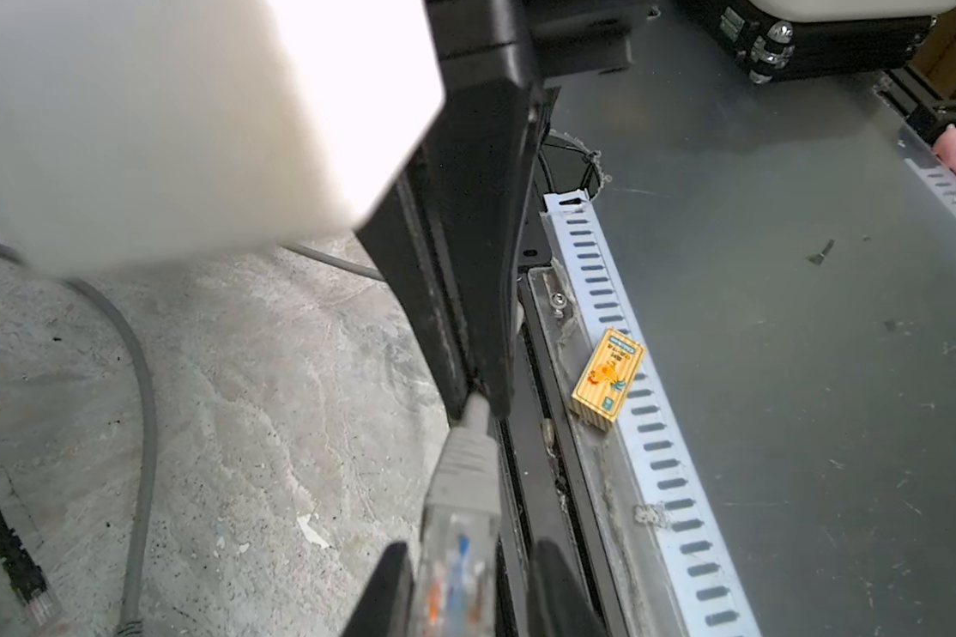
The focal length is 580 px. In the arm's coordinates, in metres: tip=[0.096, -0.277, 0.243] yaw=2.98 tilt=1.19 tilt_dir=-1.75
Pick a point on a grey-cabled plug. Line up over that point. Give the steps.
Grey-cabled plug: pixel (456, 589)
Going straight down, the gripper lands at: (464, 568)
Gap right in the picture ≈ -0.001 m
Gap up in the picture ≈ -0.003 m
Picture right, in the arm's axes = (cos(yaw), sin(yaw)) = (cos(2.98), sin(2.98)) = (-0.987, 0.161)
Picture up, in the arm's axes = (-sin(yaw), cos(yaw)) = (-0.161, -0.987)
Move = gap right × picture right + gap up × picture up = -0.001 × (-0.987, 0.161) + (-0.003) × (-0.161, -0.987) = (0.001, 0.003) m
Target = tip + move = (0.096, -0.277) + (0.001, 0.003) = (0.097, -0.274) m
Distance to move = √(0.001² + 0.003²) = 0.003 m
Already lined up (within 0.02 m)? 0.003 < 0.02, so yes
